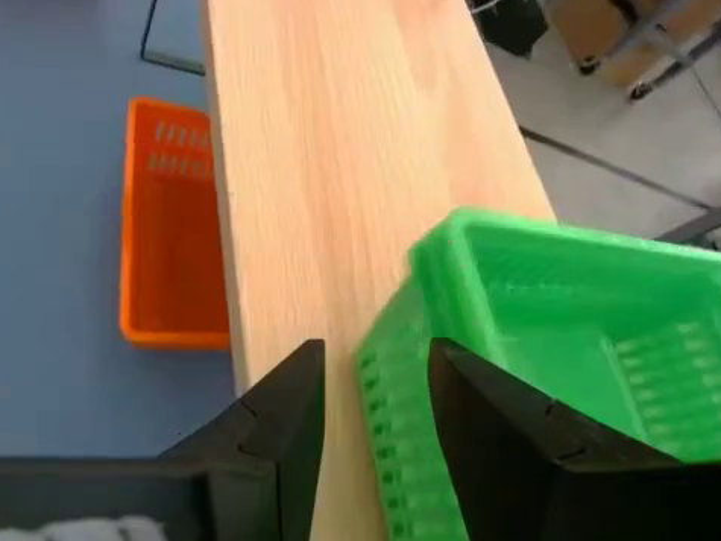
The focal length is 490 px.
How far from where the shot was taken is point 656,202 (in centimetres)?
317.3

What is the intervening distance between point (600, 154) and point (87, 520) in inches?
135.02

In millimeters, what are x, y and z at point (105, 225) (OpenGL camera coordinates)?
(-163, 29, -303)

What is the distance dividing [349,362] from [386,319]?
1.20 inches

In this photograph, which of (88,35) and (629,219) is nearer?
(88,35)

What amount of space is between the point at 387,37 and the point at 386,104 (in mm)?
59

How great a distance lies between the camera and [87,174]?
12.22 inches

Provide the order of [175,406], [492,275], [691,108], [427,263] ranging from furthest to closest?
1. [691,108]
2. [175,406]
3. [492,275]
4. [427,263]

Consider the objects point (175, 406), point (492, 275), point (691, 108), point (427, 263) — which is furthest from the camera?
point (691, 108)

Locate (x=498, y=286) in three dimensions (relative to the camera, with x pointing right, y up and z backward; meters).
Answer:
(0.045, -0.005, -0.165)

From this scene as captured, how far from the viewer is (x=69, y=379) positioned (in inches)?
10.09

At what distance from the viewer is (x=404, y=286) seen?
14.5cm

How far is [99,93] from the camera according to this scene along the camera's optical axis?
0.34 m

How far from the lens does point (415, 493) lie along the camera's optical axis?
0.14 m

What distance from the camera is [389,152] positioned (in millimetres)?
246

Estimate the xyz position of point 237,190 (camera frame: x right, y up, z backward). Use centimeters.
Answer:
(-4.8, 3.1, -18.7)

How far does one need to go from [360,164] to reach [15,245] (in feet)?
0.67

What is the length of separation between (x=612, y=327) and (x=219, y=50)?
0.21 metres

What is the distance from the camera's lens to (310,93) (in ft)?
0.77

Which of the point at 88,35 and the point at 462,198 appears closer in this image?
the point at 462,198

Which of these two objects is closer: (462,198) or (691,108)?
(462,198)

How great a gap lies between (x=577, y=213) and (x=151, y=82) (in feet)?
8.31

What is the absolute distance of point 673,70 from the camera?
3742mm
